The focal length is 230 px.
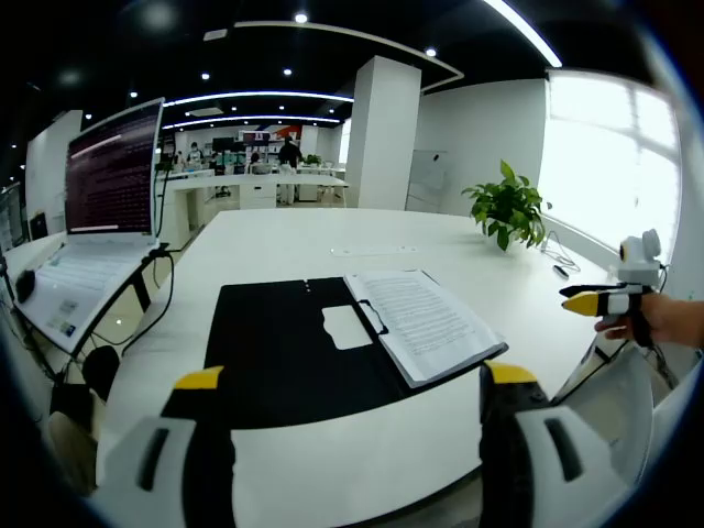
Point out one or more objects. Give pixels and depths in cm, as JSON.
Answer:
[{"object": "green potted plant", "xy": [506, 208], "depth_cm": 78.2}]

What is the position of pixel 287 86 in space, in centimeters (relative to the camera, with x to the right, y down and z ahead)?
(-148.9, -395.1, 387.7)

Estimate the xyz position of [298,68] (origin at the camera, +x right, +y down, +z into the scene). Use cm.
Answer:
(-106.0, -370.1, 313.0)

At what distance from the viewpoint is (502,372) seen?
82 millimetres

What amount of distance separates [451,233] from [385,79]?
8.573 feet

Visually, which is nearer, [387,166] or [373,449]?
[373,449]

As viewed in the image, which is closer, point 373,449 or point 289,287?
point 373,449

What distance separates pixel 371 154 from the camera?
2740mm

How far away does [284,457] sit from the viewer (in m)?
0.168

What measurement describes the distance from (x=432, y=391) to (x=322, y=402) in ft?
0.479

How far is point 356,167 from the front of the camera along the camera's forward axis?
2924 millimetres

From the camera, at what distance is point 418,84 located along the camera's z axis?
2.435 m

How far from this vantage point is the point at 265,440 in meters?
0.181

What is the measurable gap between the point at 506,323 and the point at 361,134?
2.975 metres

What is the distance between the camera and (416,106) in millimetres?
2592

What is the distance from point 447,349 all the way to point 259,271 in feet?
1.414

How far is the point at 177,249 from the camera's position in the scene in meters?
2.076
